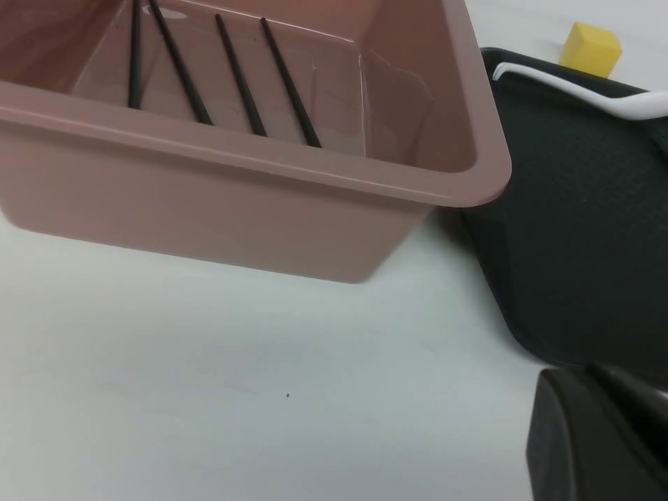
> Range to the surface at (214, 72)? In mm, please. Reply in plain English.
Close to 388 millimetres.
> please estimate depth for the surface at (629, 433)
In mm, please. Reply in plain English.
About 93 millimetres from the camera.
> Need depth of the surface at (515, 133) from the camera. In mm, please. Reply in plain English.
It's 416 millimetres away.
> What's nearer the camera in this picture, the surface at (43, 398) or the surface at (621, 147)? Reply in plain English.
The surface at (43, 398).
> Along the viewing direction, how far away is the surface at (433, 225)? In mm, please. Reply in plain English.
Around 340 millimetres.
> Give an estimate of the distance between the surface at (214, 72) and the surface at (390, 158). In mm, please. Reply in plain English.
Looks like 126 millimetres.
